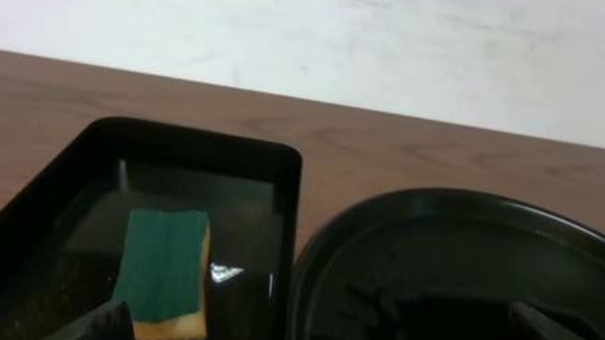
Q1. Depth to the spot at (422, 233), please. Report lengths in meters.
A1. ~0.392 meters

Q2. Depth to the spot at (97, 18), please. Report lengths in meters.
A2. ~0.571 meters

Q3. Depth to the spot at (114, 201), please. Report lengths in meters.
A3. ~0.362 meters

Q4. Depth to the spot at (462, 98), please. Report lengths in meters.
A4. ~0.613 meters

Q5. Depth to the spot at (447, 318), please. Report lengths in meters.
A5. ~0.313 meters

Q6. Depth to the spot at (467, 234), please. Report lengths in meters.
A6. ~0.401 meters

